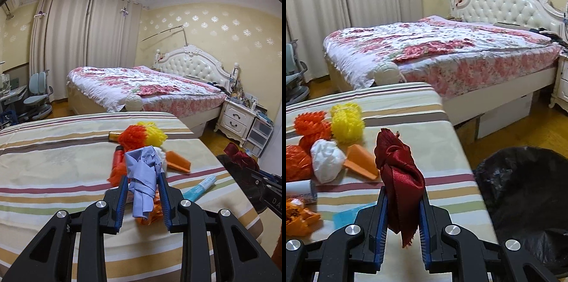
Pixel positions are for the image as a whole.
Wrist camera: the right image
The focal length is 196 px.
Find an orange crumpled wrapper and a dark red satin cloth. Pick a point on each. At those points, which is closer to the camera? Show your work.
Orange crumpled wrapper: pixel (288, 219), depth ≈ 16.2 cm
Dark red satin cloth: pixel (400, 175), depth ≈ 11.1 cm
Comparison: 11.1 < 16.2
Closer: dark red satin cloth
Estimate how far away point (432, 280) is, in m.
0.136
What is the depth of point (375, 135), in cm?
31.0
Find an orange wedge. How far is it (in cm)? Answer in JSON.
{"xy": [361, 163], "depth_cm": 24.3}
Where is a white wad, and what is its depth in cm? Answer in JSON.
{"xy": [327, 159], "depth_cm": 22.5}
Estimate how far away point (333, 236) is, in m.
0.072
